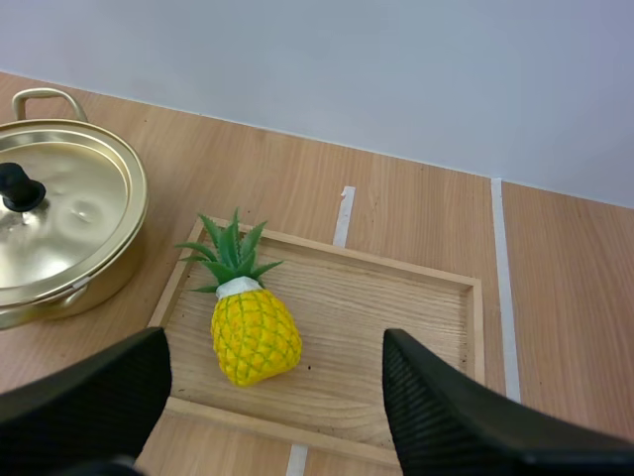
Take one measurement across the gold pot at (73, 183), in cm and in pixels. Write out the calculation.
True size ≈ 18.2 cm
Edge pixels: (73, 98), (73, 313)
Size in the image = 313 − 98 = 215 px
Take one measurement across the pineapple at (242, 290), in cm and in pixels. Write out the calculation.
True size ≈ 11.1 cm
Edge pixels: (220, 229), (272, 375)
Size in the image = √((272 − 220)² + (375 − 229)²) = 155 px
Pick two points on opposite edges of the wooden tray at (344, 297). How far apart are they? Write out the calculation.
True size ≈ 15.9 cm
Edge pixels: (296, 442), (341, 248)
Size in the image = √((341 − 296)² + (442 − 248)²) = 199 px
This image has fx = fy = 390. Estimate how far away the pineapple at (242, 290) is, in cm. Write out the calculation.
Distance from the camera = focal length × true size / size in the image = 390 × 11.1 / 155 = 27.9 cm
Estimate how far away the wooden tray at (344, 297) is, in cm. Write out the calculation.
Distance from the camera = focal length × true size / size in the image = 390 × 15.9 / 199 = 31.2 cm
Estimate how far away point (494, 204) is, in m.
0.421
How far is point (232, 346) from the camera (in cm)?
25.5
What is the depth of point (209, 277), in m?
0.334
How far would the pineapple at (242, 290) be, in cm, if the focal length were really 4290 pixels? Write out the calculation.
Distance from the camera = focal length × true size / size in the image = 4290 × 11.1 / 155 = 307.2 cm
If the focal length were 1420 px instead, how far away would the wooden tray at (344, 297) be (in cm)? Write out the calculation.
Distance from the camera = focal length × true size / size in the image = 1420 × 15.9 / 199 = 113.5 cm
